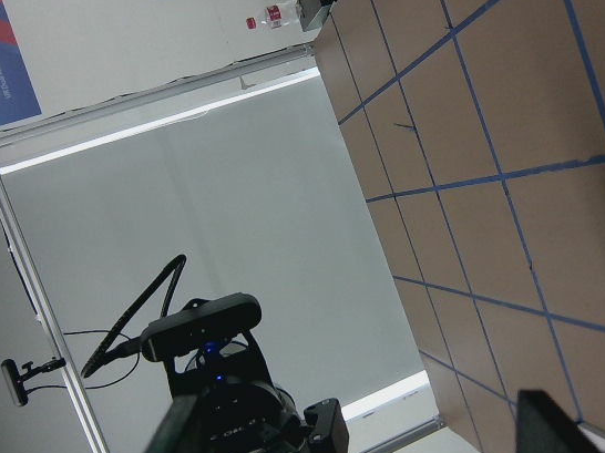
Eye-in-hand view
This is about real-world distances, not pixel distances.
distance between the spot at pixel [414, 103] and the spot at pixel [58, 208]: 1.92 m.
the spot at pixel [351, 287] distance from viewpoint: 2.58 m.
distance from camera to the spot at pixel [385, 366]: 2.61 m.
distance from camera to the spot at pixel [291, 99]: 2.54 m.
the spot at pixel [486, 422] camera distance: 1.24 m.
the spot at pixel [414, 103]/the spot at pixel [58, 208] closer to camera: The spot at pixel [414, 103].
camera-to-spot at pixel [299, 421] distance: 0.33 m.
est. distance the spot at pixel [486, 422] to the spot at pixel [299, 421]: 1.07 m.
